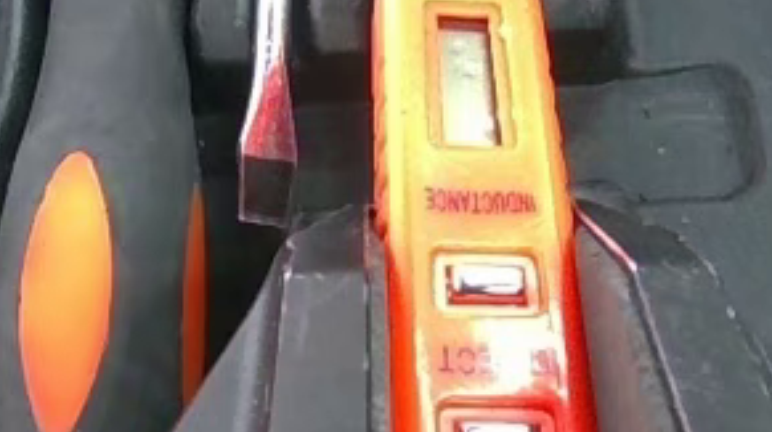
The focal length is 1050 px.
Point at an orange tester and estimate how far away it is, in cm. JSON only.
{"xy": [494, 422], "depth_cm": 7.9}
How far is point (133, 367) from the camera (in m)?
0.11
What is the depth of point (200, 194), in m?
0.13
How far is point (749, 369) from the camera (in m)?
0.07
